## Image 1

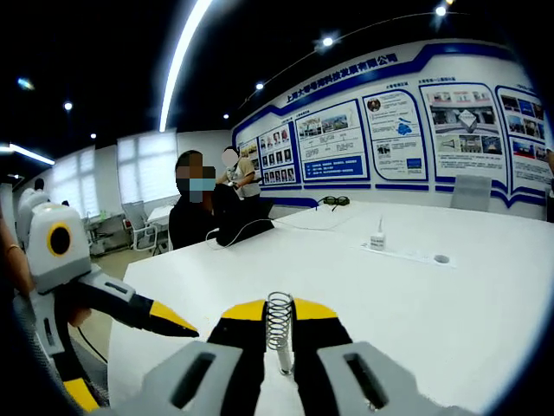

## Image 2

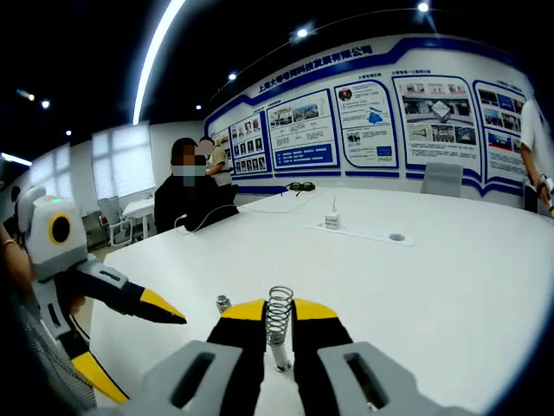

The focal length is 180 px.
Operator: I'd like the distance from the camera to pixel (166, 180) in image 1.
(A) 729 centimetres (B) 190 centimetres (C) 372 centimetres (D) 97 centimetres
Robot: C
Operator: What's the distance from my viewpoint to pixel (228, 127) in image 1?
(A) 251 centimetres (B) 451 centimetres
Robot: B
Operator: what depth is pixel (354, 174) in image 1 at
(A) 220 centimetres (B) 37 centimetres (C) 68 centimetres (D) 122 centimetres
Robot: A
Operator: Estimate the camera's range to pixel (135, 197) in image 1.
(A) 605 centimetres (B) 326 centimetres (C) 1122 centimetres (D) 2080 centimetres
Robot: B
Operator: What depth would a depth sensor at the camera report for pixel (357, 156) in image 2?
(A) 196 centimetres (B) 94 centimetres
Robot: A
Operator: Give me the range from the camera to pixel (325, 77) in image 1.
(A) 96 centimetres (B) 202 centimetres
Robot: B
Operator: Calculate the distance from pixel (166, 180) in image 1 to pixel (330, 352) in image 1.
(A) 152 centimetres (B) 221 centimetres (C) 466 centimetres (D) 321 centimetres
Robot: C
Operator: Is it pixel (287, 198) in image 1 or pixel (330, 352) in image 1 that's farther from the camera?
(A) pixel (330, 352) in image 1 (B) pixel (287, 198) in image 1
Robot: B
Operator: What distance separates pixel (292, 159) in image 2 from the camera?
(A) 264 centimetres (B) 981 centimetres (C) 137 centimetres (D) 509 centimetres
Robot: A
